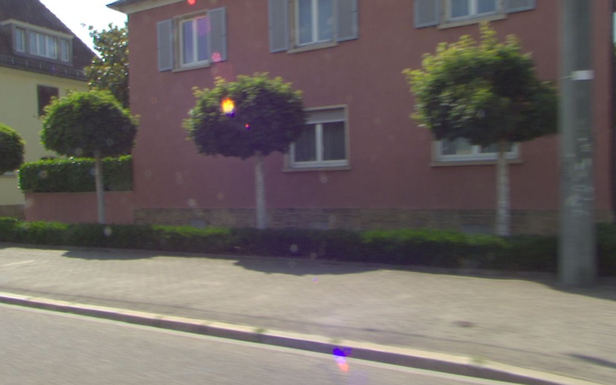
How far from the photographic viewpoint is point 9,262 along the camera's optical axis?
1059 cm

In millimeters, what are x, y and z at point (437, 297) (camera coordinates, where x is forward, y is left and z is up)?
(7097, -1647, -1297)

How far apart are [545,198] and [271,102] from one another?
5.84 m

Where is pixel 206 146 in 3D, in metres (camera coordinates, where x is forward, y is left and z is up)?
(11.19, 2.10, 0.91)

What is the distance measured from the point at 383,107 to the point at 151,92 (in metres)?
7.32

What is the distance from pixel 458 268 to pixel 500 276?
0.62 metres

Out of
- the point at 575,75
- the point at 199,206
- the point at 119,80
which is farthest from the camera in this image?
the point at 119,80

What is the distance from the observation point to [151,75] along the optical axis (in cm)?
1608

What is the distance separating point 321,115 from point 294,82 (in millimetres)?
1076

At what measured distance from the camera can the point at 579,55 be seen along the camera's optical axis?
758 centimetres

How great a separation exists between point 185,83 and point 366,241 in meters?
8.45

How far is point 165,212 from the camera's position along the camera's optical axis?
15983 mm

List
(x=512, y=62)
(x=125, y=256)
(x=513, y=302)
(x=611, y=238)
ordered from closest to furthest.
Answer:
(x=513, y=302) < (x=611, y=238) < (x=512, y=62) < (x=125, y=256)

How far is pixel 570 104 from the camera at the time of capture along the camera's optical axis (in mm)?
7637

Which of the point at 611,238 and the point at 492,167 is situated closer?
the point at 611,238

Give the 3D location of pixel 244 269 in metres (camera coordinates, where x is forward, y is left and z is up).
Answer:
(9.50, 1.12, -1.29)

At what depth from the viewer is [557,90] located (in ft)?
30.9

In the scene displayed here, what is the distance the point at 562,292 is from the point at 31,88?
968 inches

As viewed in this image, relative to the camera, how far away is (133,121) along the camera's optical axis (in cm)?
1384

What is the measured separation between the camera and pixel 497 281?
8262 millimetres

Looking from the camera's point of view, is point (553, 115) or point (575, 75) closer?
point (575, 75)

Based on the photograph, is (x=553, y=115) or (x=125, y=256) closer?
(x=553, y=115)

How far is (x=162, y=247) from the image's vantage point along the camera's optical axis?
11.6 m
